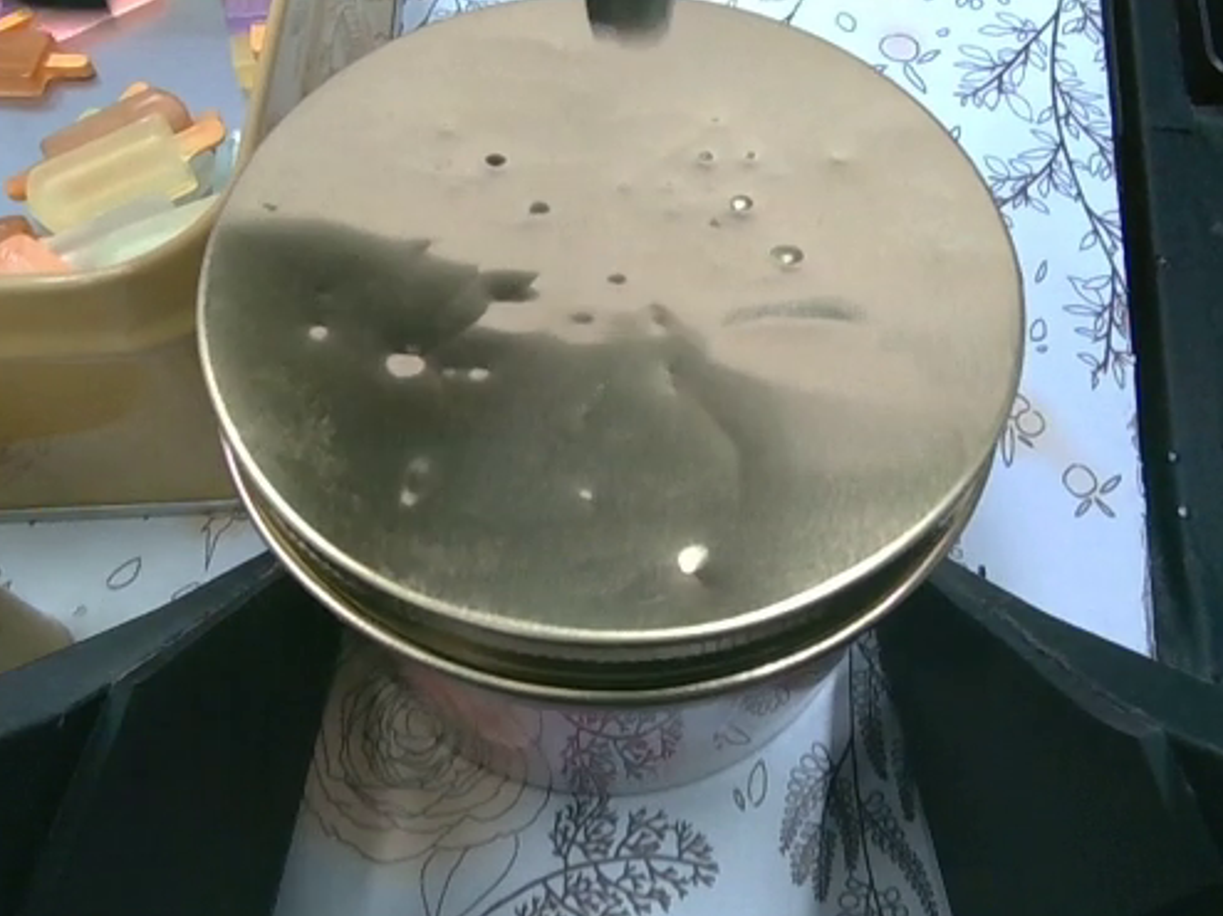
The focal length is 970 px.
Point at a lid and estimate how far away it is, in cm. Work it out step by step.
Position in the image: (600, 335)
Edges: (199, 307), (1020, 339)
Span in the image = sqrt((1020 - 199)^2 + (339 - 307)^2) = 822 px
Actual span ≈ 7.9 cm
Depth = focal length * actual span / span in the image = 970 * 7.9 / 822 = 9.3 cm
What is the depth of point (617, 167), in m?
0.100
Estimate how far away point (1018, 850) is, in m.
0.097
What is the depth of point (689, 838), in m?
0.135
